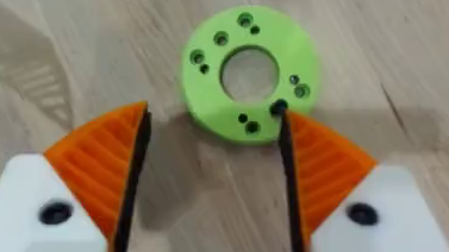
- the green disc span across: 0.086 m
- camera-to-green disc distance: 0.276 m
